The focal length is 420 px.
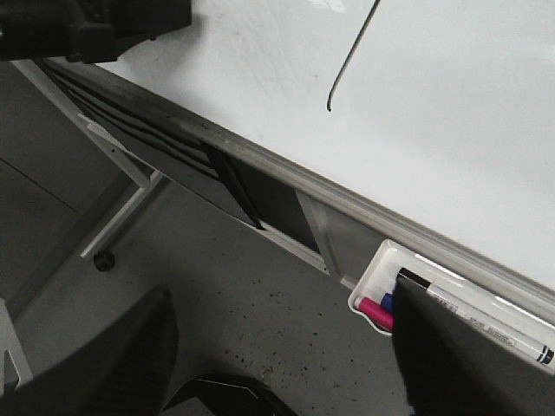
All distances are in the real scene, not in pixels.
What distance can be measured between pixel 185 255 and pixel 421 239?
43.68 inches

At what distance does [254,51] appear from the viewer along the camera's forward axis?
1.055ft

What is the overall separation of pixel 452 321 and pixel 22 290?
4.849 ft

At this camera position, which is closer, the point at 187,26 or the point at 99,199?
the point at 187,26

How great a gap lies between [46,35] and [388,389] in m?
1.001

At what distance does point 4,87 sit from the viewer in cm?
94.5

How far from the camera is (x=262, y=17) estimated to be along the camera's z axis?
308 millimetres

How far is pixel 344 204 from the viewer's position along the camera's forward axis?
31.1 centimetres

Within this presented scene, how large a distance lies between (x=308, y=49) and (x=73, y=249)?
128.4 centimetres

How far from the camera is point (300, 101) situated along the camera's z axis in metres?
0.310

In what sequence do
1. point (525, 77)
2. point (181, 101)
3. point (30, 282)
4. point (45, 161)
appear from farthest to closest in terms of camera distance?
point (30, 282) > point (45, 161) > point (181, 101) > point (525, 77)

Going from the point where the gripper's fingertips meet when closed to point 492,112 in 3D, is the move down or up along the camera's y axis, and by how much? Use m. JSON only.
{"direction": "up", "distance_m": 0.080}

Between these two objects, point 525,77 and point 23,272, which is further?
point 23,272

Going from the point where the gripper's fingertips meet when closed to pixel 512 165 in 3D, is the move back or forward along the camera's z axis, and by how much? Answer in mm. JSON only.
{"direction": "forward", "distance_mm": 121}

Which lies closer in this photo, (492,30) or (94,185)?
(492,30)

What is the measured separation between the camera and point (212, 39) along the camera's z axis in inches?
13.51

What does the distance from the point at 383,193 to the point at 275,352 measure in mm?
912

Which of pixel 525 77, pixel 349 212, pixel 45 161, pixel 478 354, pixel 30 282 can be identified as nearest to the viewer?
pixel 478 354

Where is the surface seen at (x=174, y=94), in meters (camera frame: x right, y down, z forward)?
(-0.097, -0.096, 0.391)

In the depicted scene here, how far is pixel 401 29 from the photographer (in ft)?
0.828

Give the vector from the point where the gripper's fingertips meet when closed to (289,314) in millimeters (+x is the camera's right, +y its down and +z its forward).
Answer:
(21, 278, 1026)

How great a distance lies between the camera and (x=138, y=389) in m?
0.087

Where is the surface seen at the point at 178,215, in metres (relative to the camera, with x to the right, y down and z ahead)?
(-0.335, 0.053, 1.384)

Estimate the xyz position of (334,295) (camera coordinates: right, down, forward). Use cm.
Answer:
(14.3, 25.9, 113.6)

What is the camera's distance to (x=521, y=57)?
8.68 inches

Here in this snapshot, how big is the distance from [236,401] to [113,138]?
668mm

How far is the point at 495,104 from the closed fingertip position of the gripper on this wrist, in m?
0.185
